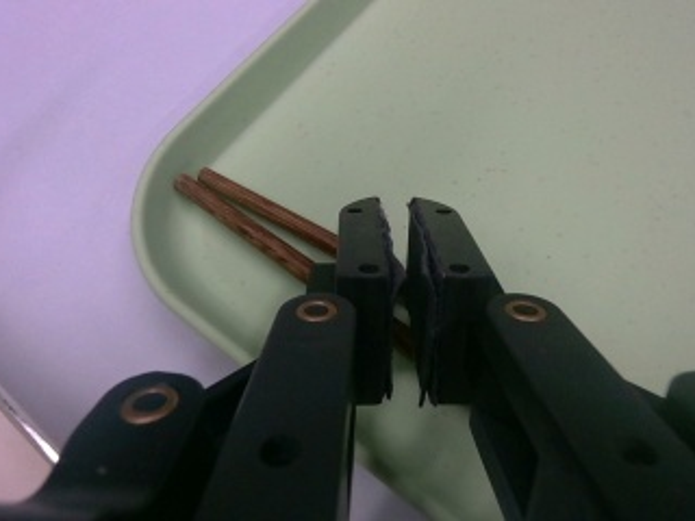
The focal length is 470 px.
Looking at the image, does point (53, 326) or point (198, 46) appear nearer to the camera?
point (53, 326)

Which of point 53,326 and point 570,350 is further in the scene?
point 53,326

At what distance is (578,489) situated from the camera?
0.158 ft

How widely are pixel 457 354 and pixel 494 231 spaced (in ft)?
0.157

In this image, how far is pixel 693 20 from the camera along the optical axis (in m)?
0.142

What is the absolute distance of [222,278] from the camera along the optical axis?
0.394 ft

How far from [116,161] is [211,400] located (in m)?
0.101

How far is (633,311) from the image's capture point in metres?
0.109

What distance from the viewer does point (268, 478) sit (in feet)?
0.159

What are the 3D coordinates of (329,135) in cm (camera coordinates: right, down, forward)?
(-0.5, -3.5, 13.4)

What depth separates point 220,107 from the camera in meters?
0.128

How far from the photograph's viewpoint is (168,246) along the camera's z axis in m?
0.120

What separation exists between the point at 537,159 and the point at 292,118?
7.0cm

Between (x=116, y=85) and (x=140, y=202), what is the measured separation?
5.8 cm

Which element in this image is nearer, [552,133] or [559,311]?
[559,311]

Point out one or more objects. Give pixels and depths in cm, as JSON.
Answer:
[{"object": "pale green plastic tray", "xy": [600, 131], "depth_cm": 12.9}]

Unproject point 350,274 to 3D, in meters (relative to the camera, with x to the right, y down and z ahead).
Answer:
(0.001, 0.002, 0.080)

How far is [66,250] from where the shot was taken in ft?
0.426
